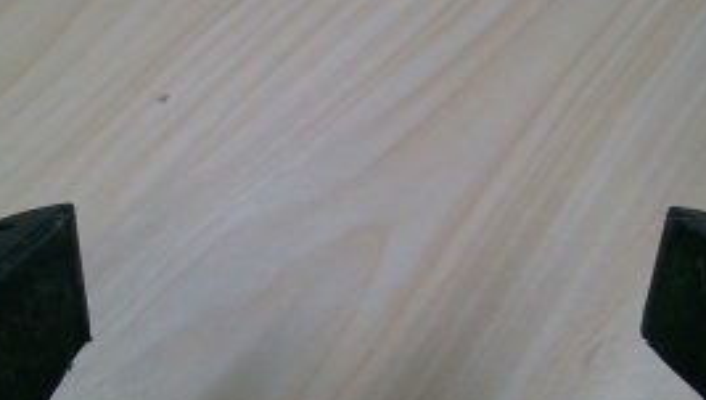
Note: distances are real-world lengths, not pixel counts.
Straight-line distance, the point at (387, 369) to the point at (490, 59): 9.9cm.
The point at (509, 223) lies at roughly 15.2cm from the camera.
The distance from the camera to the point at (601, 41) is 18.5cm.
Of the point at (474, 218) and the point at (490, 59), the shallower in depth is the point at (474, 218).
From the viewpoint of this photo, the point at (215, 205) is 14.9cm away.
